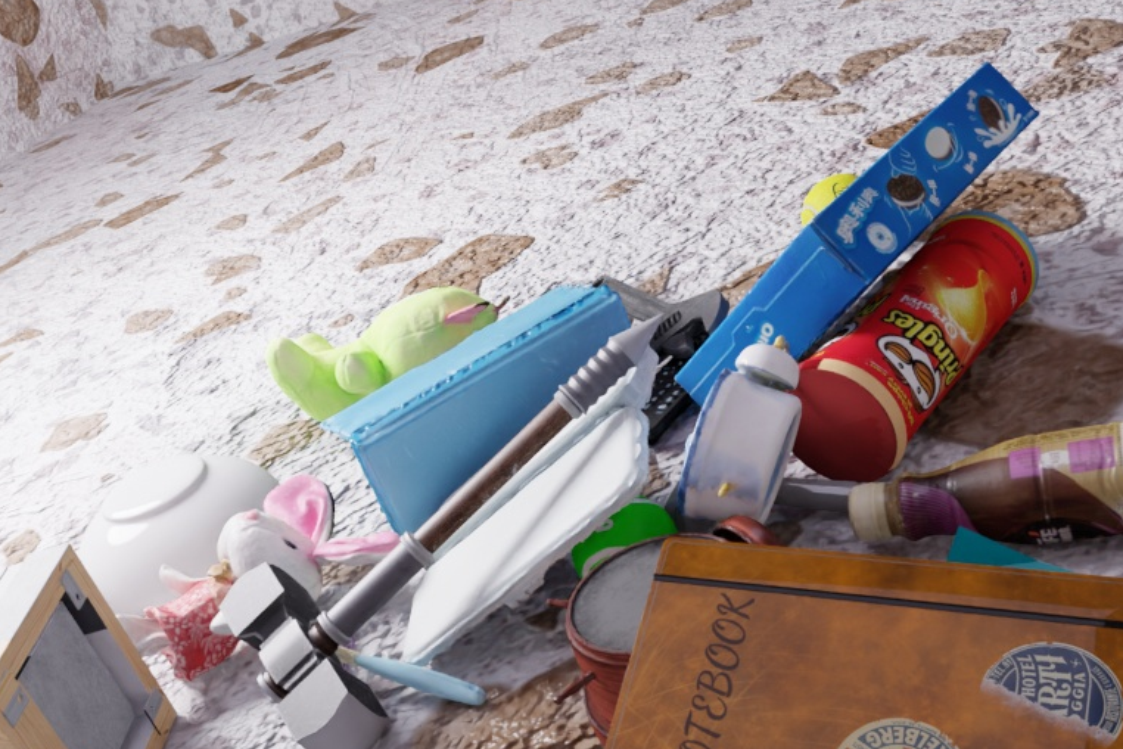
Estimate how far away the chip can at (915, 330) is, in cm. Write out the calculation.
Edge pixels: (1003, 217), (807, 466)
Real size across the view ≈ 20.6 cm
Size in the image = √((1003 − 807)² + (466 − 217)²) = 317 px
Focal length ≈ 1350 px
Distance = focal length × real size / size in the image = 1350 × 20.6 / 317 = 87.7 cm
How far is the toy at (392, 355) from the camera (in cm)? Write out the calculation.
Edge pixels: (287, 397), (474, 292)
Real size across the view ≈ 18.2 cm
Size in the image = √((474 − 287)² + (397 − 292)²) = 214 px
Distance = focal length × real size / size in the image = 1350 × 18.2 / 214 = 114.8 cm
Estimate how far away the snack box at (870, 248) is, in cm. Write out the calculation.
Edge pixels: (1008, 80), (696, 402)
Real size across the view ≈ 30.9 cm
Size in the image = √((1008 − 696)² + (402 − 80)²) = 448 px
Distance = focal length × real size / size in the image = 1350 × 30.9 / 448 = 93.1 cm
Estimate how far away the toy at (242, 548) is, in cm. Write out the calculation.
Edge pixels: (173, 674), (391, 532)
Real size across the view ≈ 17.7 cm
Size in the image = √((391 − 173)² + (674 − 532)²) = 260 px
Distance = focal length × real size / size in the image = 1350 × 17.7 / 260 = 91.9 cm
